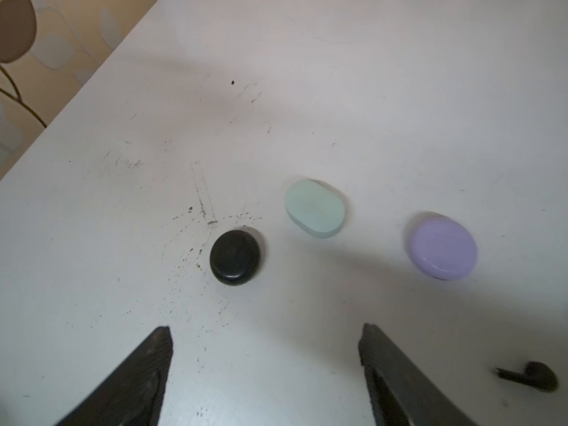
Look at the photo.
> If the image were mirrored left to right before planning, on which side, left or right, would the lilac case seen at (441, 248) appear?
left
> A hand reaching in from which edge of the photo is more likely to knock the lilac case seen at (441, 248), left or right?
right
